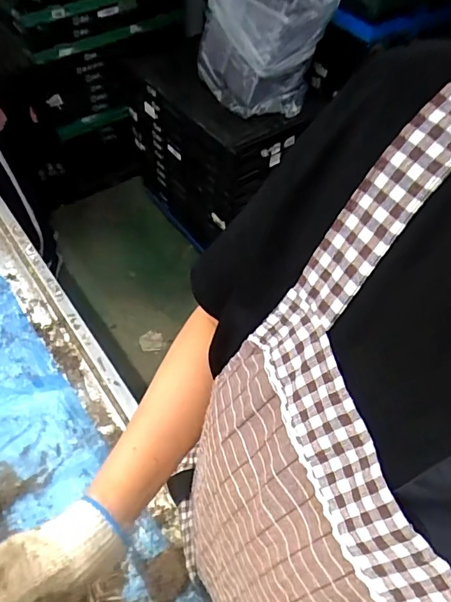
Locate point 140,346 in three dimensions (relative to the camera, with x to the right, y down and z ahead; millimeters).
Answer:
(-288, 156, 1573)

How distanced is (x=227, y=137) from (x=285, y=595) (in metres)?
1.138

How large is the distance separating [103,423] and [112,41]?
3.981 feet

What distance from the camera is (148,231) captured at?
67.45 inches

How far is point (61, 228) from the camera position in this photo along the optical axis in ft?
5.691

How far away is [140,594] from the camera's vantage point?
0.489 metres

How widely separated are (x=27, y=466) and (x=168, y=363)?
0.905ft

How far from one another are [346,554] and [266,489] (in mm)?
58

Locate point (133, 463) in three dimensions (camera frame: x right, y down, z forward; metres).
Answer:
(-0.074, 0.132, 0.369)

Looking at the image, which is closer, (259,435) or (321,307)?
(321,307)

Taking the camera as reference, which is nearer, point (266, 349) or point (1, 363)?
point (266, 349)

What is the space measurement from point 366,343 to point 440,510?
0.078 meters

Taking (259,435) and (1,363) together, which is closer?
(259,435)

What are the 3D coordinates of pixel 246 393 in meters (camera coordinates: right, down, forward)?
(0.013, 0.058, 0.293)

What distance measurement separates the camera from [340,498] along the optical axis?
23.2 cm

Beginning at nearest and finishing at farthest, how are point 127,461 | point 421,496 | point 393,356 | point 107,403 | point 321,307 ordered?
point 421,496 < point 393,356 < point 321,307 < point 127,461 < point 107,403

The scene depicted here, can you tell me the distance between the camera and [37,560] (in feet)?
0.976

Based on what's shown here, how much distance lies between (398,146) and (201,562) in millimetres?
324

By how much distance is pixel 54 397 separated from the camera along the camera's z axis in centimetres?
61.4

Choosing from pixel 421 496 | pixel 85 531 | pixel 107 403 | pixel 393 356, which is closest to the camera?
pixel 421 496

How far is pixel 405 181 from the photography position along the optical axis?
22.7cm

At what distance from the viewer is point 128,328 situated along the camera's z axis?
1587 millimetres

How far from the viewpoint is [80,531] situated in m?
0.322
